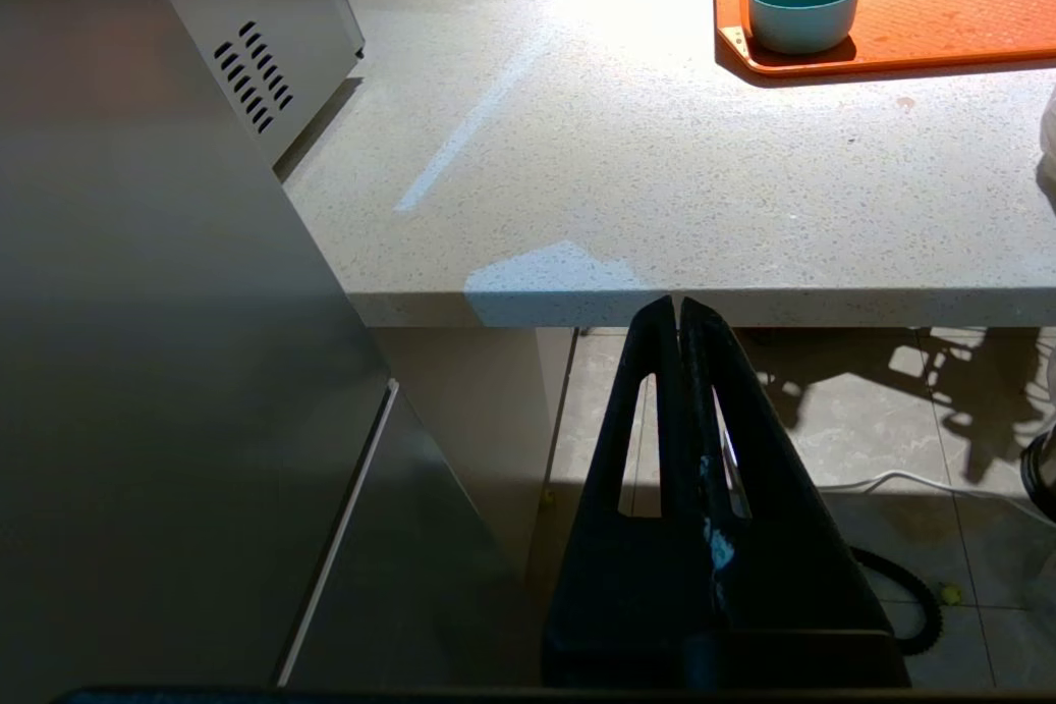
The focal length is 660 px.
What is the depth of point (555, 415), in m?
1.31
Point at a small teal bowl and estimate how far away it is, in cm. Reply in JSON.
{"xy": [797, 24], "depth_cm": 62.4}
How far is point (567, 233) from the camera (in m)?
0.52
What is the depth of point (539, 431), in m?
1.19
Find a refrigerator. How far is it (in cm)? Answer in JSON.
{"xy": [227, 534], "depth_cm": 31.4}
